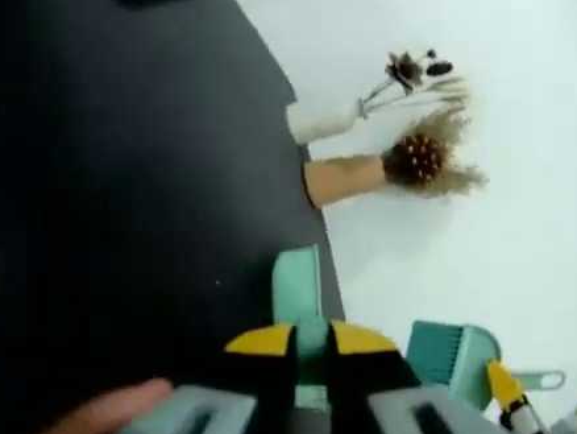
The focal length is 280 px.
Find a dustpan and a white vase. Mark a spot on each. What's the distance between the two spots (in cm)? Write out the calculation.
Dustpan: at (445, 354), depth ≈ 23.1 cm
White vase: at (314, 122), depth ≈ 46.5 cm
Difference in the image plane ≈ 32.2 cm
Depth difference = 46.5 - 23.1 = 23.4 cm
Straight-line distance = sqrt(difference in the image plane^2 + depth difference^2) = sqrt(32.2^2 + 23.4^2) = 39.8 cm
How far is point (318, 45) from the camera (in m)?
0.643
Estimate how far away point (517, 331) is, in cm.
54.3
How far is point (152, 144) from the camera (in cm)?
11.3
